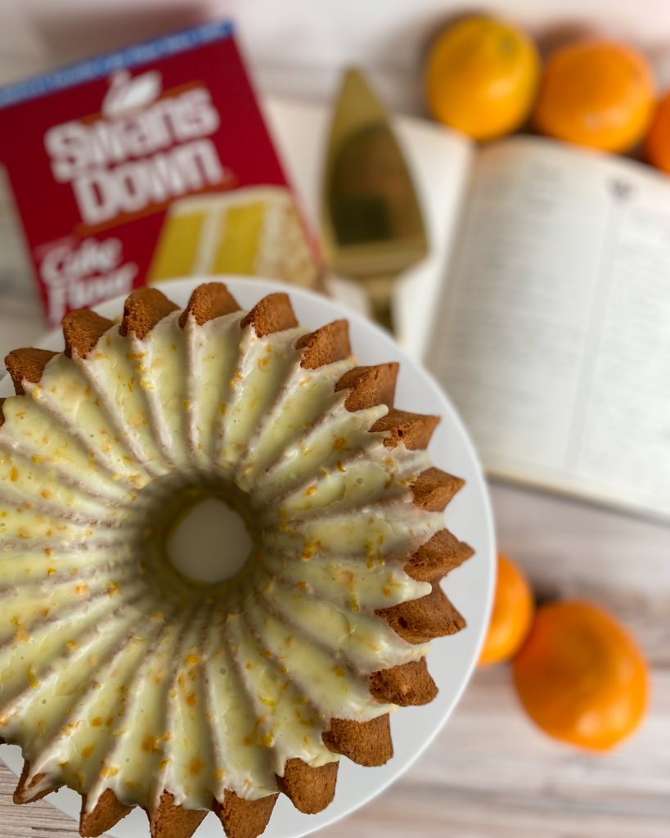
Measured in 3D, the distance from the orange @ column 581, row 676 to the cake server @ column 367, row 197 is 10.8 inches.
The actual distance between the spot at pixel column 136, row 193 and the spot at pixel column 645, row 21 is close to 11.7 inches.
From the viewpoint of this photo, the orange @ column 581, row 676 is 23.6 inches away.
From the camera's viewpoint, the farther of the spot at pixel column 156, row 367 and the spot at pixel column 645, row 21 is the spot at pixel column 645, row 21.
The camera depth at the cake server @ column 367, row 197 is 24.7 inches.
